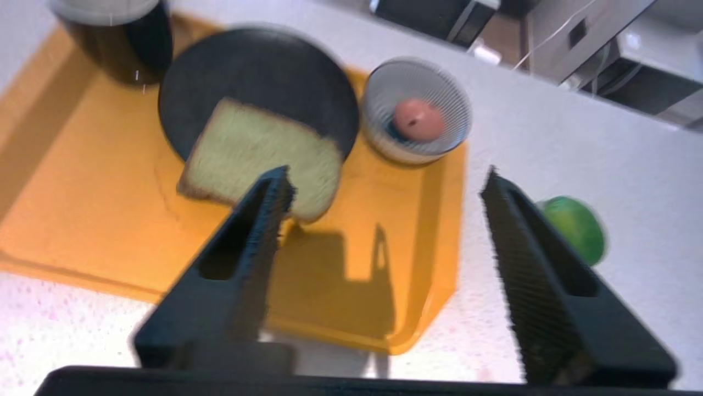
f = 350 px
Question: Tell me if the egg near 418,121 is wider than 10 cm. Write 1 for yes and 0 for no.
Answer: 0

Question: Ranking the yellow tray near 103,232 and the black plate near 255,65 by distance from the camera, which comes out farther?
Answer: The black plate.

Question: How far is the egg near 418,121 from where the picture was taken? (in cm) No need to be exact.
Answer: About 37 cm.

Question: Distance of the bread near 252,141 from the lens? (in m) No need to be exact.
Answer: About 0.33 m.

